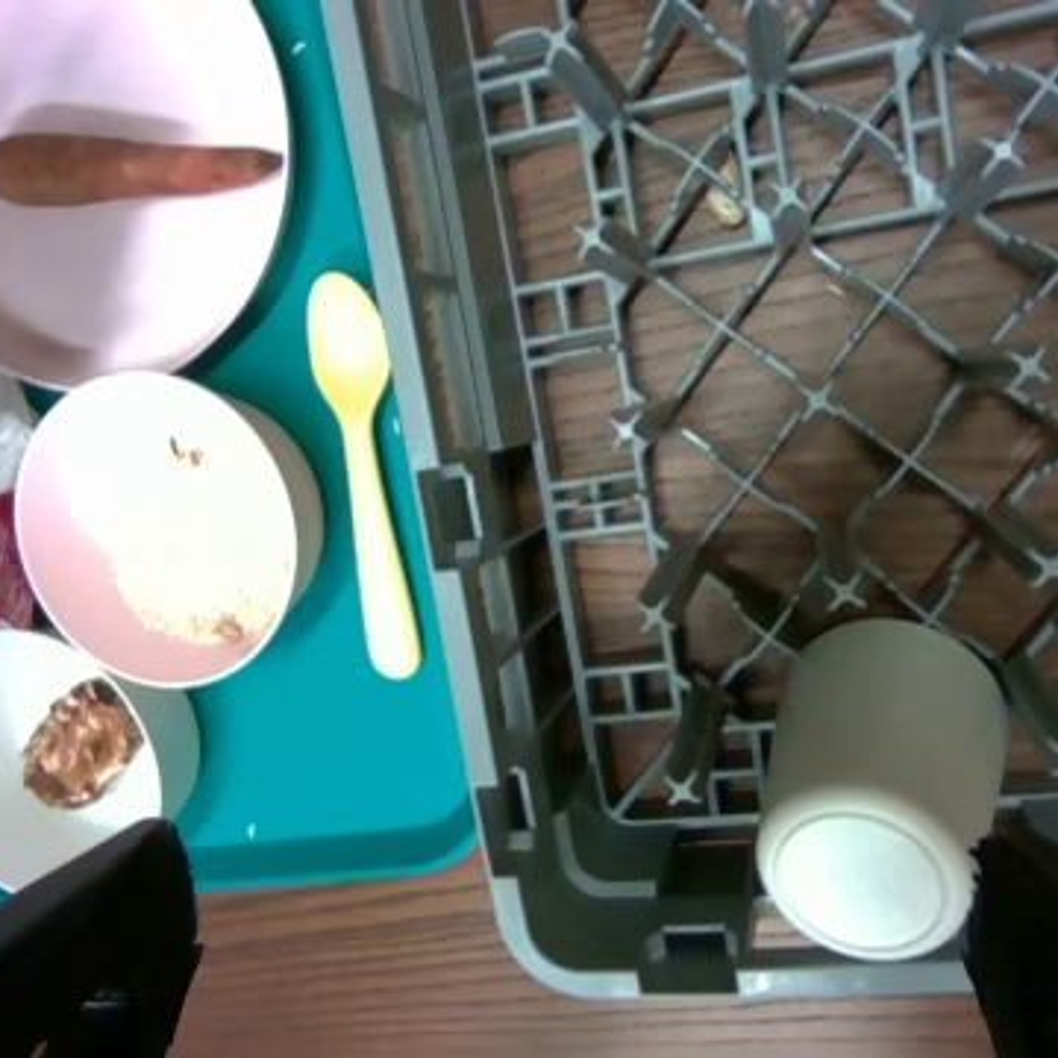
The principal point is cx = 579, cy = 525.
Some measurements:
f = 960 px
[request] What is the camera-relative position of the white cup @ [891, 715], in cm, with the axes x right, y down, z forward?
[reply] [8.9, 5.4, 27.1]
